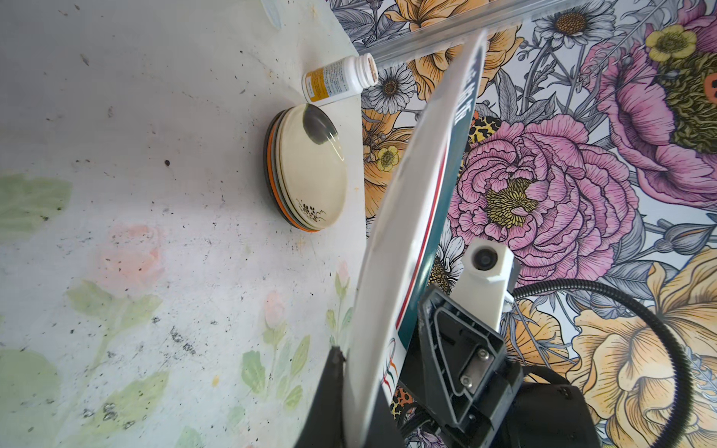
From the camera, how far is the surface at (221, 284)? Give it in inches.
10 inches.
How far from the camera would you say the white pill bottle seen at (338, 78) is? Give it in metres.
0.36 metres.
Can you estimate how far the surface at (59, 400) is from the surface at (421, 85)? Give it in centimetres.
71 centimetres.
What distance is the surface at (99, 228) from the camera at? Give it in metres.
0.16 metres.
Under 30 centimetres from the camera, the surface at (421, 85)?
No.
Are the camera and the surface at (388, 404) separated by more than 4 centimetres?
Yes.
